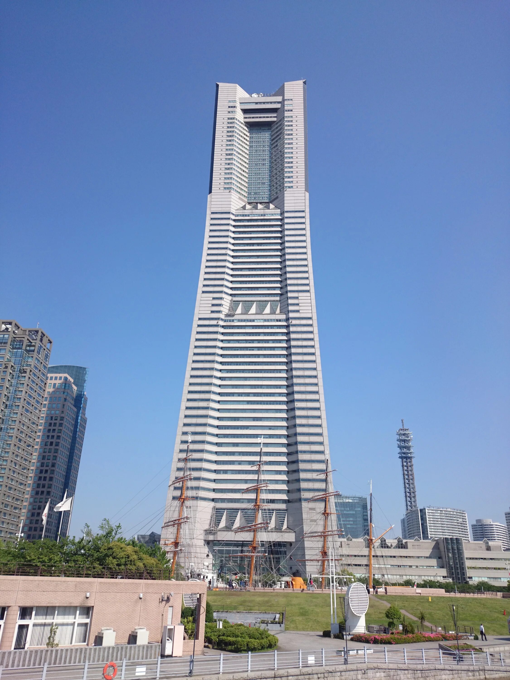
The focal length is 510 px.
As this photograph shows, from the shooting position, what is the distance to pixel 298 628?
45781mm

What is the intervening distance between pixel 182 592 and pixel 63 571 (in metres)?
7.42

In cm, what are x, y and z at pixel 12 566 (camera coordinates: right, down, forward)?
(-1729, 1612, 3653)

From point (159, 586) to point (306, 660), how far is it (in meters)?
9.56

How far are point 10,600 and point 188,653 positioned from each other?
10.9 meters

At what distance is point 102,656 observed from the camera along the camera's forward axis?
26.5 metres

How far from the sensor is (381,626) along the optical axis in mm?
41406

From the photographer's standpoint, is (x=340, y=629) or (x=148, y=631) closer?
(x=148, y=631)

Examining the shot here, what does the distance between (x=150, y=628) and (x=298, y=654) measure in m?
8.75

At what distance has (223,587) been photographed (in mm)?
77688

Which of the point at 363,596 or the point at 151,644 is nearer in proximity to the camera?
the point at 151,644

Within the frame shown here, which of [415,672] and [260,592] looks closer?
[415,672]

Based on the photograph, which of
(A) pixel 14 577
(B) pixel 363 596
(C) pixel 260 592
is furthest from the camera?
(C) pixel 260 592

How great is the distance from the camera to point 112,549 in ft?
175

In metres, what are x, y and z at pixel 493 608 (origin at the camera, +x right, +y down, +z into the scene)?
(27.24, 30.65, 58.50)

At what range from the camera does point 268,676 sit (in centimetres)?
2448

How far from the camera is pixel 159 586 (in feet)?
102

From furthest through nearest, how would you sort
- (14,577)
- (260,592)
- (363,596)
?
(260,592) → (363,596) → (14,577)

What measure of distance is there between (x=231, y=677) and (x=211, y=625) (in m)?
15.4

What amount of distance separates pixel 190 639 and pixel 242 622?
40.7 feet

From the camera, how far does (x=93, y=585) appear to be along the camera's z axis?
2864 centimetres

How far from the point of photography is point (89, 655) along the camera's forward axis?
26.2 m

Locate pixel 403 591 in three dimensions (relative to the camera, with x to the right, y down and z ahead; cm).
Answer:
(2069, 3500, 7131)
